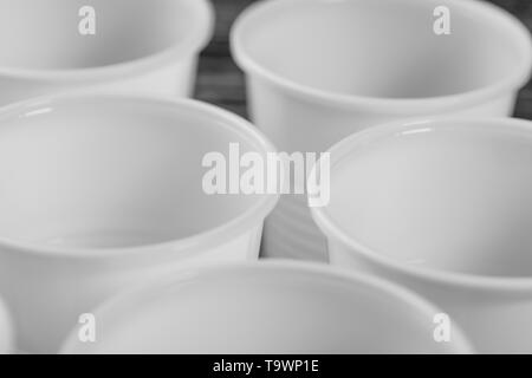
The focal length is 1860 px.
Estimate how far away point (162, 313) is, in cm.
33.7
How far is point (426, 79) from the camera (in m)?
0.514
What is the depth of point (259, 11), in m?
0.487
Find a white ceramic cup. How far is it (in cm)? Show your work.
Position in the image: (267, 315)
Edges: (72, 333), (455, 330)
Apparent span = sqrt((455 - 72)^2 + (333 - 330)^2) = 383 px
Real span: about 7.0 cm
Depth = focal length * real span / apparent span = 1860 * 7.0 / 383 = 34.0 cm
